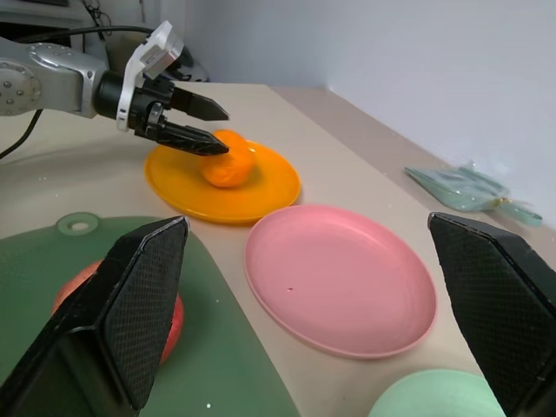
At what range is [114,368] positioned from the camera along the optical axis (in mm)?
61

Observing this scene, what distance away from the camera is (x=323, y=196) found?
479 millimetres

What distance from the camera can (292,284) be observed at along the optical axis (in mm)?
334

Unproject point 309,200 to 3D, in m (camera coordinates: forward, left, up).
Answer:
(0.464, -0.049, 0.010)

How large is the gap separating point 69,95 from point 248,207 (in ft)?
0.720

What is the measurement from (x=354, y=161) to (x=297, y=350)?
15.50 inches

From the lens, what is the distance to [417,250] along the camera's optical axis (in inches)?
16.51

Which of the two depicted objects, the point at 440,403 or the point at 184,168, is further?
the point at 184,168

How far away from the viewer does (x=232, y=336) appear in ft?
0.909

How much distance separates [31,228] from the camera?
328mm

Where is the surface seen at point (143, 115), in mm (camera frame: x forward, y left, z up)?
(356, 135, 96)

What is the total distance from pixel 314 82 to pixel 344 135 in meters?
0.263

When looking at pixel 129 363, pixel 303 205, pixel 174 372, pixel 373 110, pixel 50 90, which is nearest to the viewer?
pixel 129 363

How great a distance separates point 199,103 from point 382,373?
0.362 meters

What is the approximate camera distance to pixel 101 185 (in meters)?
0.398

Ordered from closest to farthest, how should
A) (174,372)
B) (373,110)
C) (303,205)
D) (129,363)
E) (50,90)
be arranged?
(129,363), (174,372), (50,90), (303,205), (373,110)

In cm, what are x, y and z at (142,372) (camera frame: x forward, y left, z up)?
(7.0, 2.7, -3.4)

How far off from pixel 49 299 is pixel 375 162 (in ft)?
1.724

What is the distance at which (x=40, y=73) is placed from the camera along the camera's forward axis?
312 mm

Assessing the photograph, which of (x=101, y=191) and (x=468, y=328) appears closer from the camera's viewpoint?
(x=468, y=328)

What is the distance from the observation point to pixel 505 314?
68 mm

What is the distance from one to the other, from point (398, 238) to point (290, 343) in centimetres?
19.2

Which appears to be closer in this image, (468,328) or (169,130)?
(468,328)
